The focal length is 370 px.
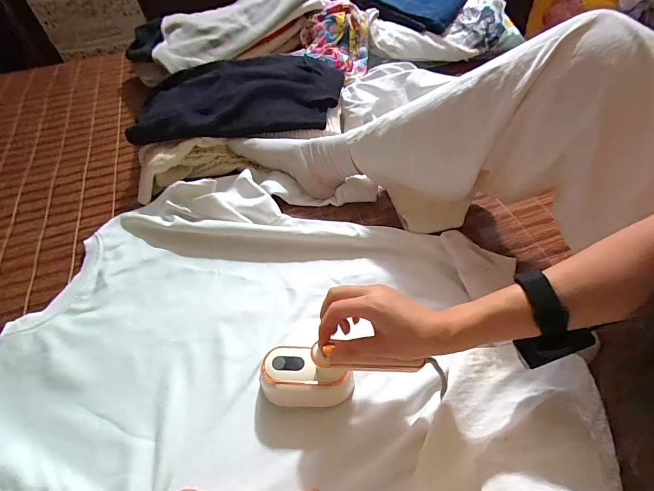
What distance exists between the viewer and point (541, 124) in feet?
1.40

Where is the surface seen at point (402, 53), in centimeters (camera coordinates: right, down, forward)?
(18.8, -47.6, 91.4)

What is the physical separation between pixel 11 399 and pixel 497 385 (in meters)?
0.61

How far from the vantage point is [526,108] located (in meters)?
0.43

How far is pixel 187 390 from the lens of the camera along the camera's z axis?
47.9cm

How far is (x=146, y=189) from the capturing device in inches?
27.04

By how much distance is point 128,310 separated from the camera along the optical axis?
0.55 meters

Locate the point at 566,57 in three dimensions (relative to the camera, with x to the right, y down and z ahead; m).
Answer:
(0.254, -0.200, 0.391)

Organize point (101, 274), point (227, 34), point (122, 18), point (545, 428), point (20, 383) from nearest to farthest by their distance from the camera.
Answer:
point (545, 428) < point (20, 383) < point (101, 274) < point (227, 34) < point (122, 18)

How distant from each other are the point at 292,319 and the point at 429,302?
0.662 feet

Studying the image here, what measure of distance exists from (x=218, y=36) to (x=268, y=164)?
0.42 m

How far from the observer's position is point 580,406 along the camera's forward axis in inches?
15.49

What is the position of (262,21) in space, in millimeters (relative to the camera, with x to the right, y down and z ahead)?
(-167, -581, 957)

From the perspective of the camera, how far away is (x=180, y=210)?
25.13 inches

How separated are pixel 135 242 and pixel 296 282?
30.6 cm

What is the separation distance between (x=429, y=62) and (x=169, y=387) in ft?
2.96

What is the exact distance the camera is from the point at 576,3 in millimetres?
1063

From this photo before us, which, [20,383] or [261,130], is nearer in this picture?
[20,383]

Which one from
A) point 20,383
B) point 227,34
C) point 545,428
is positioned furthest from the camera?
point 227,34

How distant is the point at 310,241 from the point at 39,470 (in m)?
0.44

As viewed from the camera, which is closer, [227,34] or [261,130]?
[261,130]

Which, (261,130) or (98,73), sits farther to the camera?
(98,73)

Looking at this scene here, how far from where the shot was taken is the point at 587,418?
0.39 m
